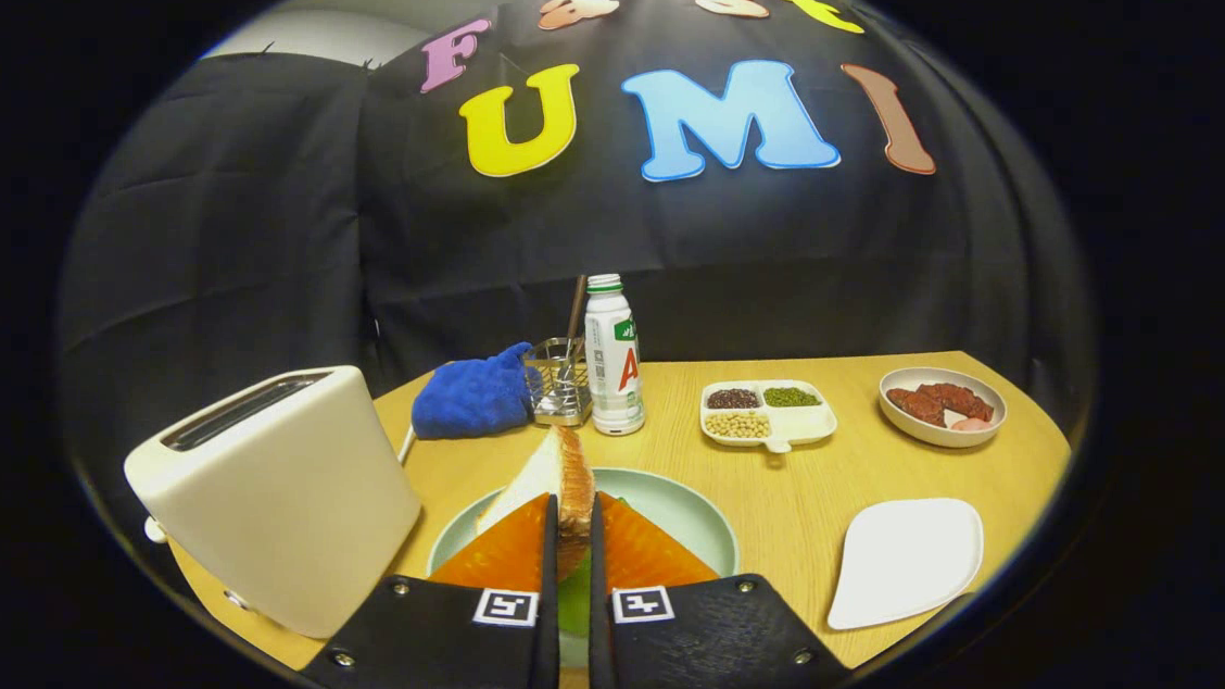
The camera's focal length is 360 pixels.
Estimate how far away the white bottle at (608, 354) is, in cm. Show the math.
True size ≈ 5.9 cm
Edges: (585, 357), (638, 352)
Apparent size = √((638 − 585)² + (357 − 352)²) = 53 px
Depth = focal length × true size ÷ apparent size = 360 × 5.9 ÷ 53 = 40.1 cm
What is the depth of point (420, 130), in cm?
71.2
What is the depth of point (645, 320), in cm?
63.6
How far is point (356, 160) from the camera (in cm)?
83.4
